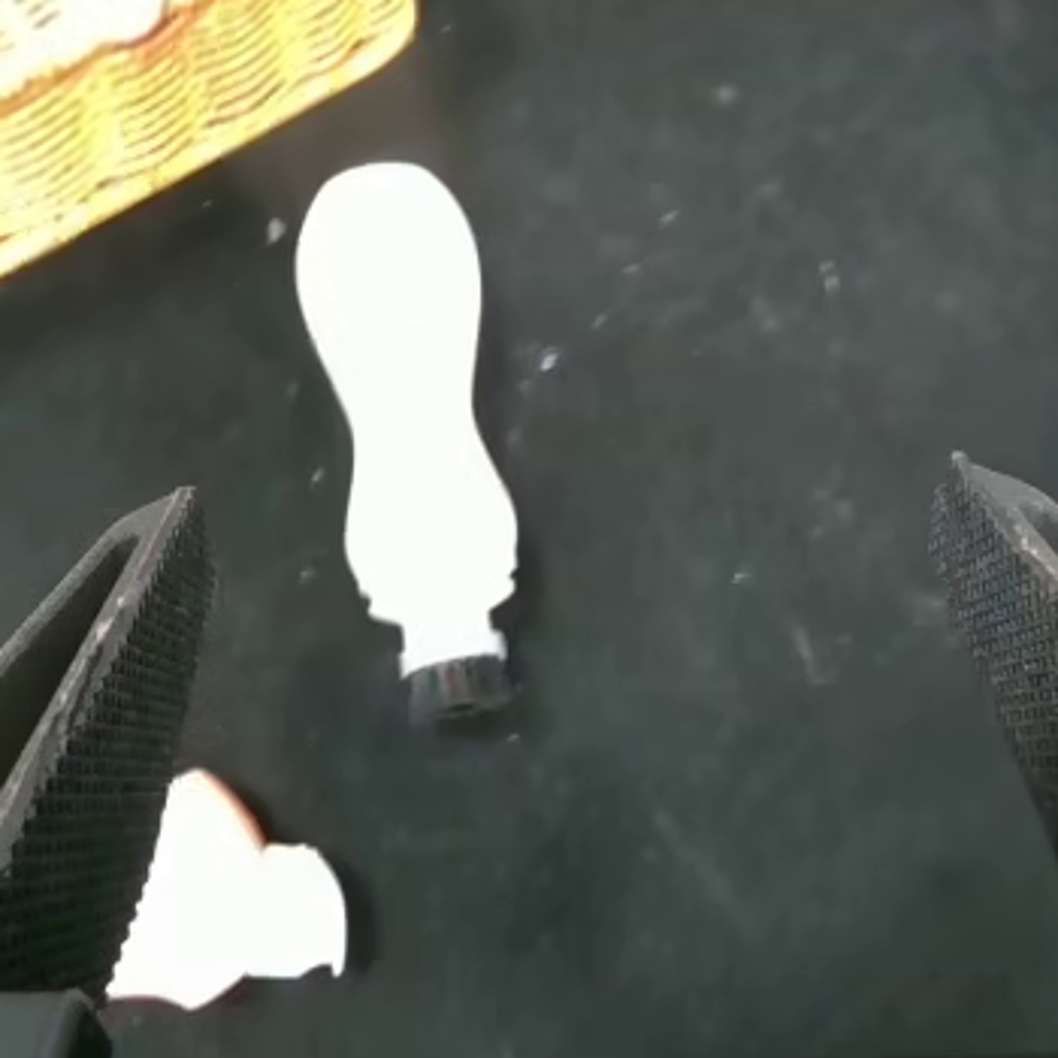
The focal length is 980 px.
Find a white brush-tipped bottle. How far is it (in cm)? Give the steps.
Position in the image: (385, 246)
Opposite edges: (370, 164), (460, 710)
Size in the image = sqrt((460 - 370)^2 + (710 - 164)^2) = 553 px
Actual size ≈ 14.7 cm
Distance from the camera = focal length * actual size / size in the image = 980 * 14.7 / 553 = 26.1 cm
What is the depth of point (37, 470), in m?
0.266
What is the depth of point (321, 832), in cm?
24.9
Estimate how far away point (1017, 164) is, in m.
0.342
